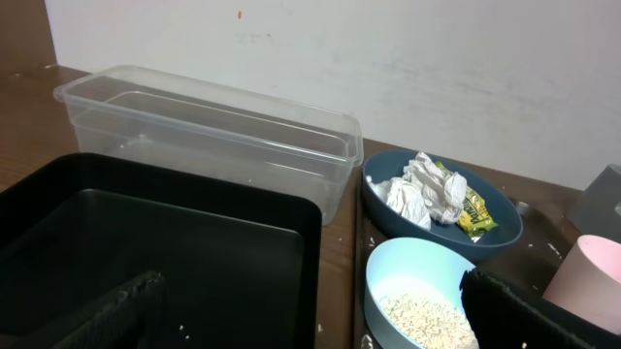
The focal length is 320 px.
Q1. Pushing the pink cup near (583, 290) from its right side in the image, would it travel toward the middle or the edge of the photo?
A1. the middle

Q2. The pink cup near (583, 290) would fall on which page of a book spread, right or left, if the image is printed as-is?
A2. right

